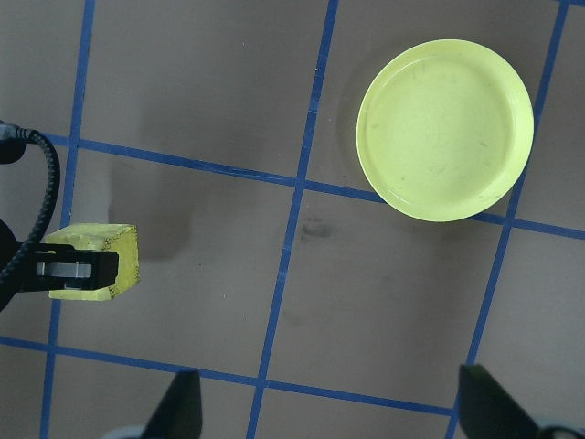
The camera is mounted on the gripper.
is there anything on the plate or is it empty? it's empty
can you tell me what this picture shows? a top-down view of a pale yellow plate on a grey surface marked with blue lines, with a yellow block by a black gripper at the left.
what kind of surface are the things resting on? a flat grey-brown surface with a grid of blue lines
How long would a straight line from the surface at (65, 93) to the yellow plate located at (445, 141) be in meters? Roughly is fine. 0.40 metres.
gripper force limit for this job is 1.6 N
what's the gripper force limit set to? 1.6 N
